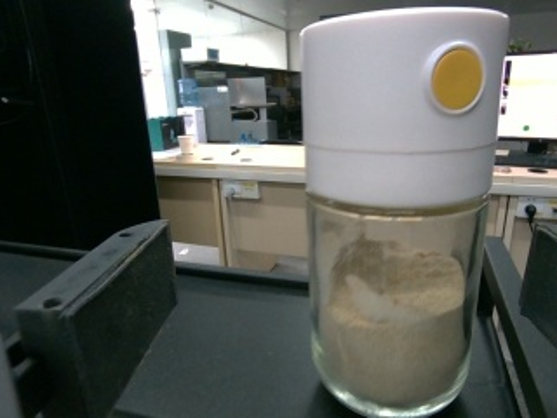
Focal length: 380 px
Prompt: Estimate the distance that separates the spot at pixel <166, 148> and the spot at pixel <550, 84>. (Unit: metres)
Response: 1.78

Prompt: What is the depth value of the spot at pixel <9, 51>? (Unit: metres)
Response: 1.14

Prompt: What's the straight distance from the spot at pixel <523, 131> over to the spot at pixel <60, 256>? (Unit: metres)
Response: 1.86

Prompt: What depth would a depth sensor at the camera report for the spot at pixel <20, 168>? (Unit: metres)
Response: 1.27

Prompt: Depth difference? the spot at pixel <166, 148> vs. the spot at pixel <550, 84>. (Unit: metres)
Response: 0.39

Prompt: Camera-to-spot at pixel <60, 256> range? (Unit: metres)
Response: 0.28

